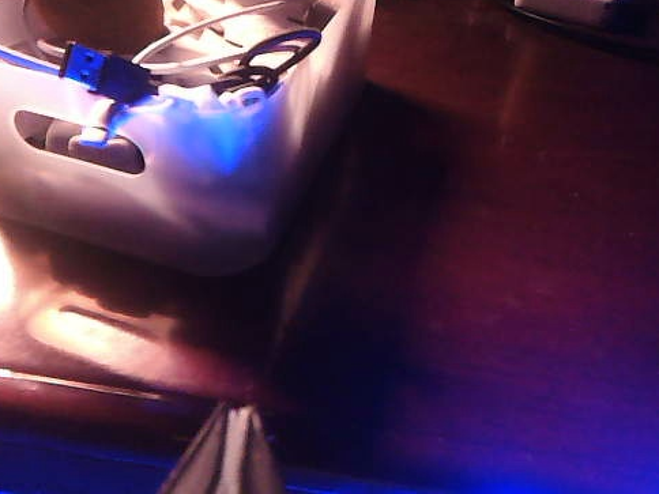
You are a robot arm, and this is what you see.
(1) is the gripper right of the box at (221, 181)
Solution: yes
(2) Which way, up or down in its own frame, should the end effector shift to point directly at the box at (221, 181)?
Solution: down
